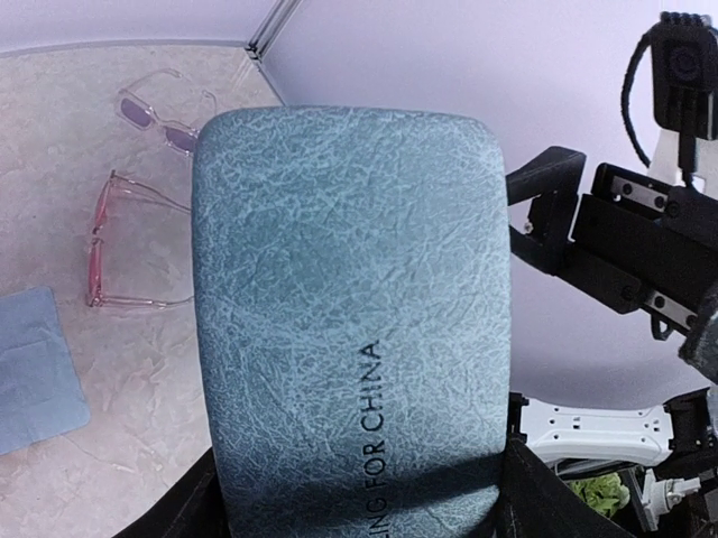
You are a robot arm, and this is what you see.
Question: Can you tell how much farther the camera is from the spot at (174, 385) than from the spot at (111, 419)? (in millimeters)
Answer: 54 millimeters

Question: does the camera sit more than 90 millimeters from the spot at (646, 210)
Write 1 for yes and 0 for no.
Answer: 1

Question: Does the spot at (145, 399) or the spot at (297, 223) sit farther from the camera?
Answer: the spot at (145, 399)

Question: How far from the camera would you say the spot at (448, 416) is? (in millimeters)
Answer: 77 millimeters

